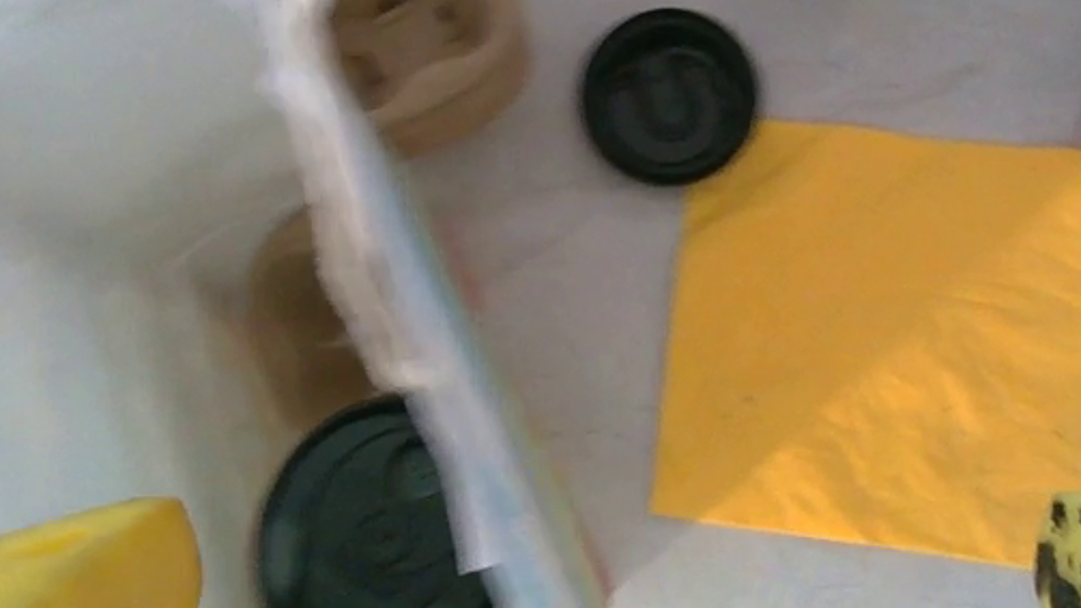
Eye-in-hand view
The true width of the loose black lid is 87 mm.
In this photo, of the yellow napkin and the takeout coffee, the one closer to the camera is the takeout coffee.
